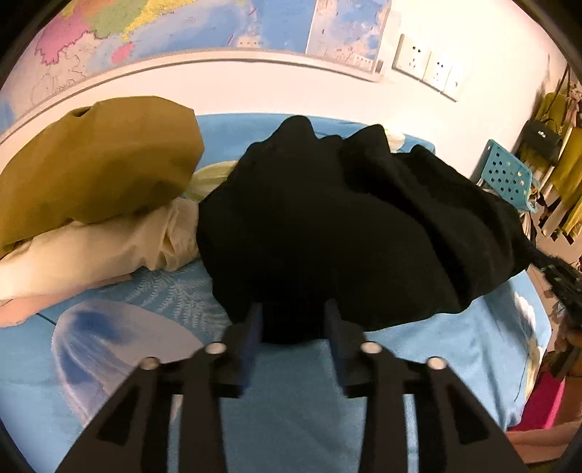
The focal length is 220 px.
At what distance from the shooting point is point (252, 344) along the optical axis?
0.278ft

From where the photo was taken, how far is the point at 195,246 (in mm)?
169

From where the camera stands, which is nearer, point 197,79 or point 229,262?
point 229,262

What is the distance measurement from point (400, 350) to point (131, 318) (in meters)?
0.216

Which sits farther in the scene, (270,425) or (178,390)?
(270,425)

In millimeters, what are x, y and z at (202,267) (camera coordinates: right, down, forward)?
(-73, 18, 172)

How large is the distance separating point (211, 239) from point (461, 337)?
0.831ft

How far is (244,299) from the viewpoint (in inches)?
5.75

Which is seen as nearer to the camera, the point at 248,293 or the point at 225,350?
the point at 225,350

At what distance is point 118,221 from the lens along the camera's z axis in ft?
0.422

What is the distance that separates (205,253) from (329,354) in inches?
4.72

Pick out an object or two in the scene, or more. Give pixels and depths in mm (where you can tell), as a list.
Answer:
- blue bed (298, 393): 123 mm
- wall (455, 44)
- black garment (346, 226)

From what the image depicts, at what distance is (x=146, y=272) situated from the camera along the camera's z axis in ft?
0.520

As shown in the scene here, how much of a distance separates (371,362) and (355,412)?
0.092 m

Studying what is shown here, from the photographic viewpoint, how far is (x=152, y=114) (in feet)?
0.529

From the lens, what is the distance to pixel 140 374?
0.055m

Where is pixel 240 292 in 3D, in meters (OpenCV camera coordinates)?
(-0.035, 0.032, 0.148)

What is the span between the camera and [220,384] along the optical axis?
0.201 ft
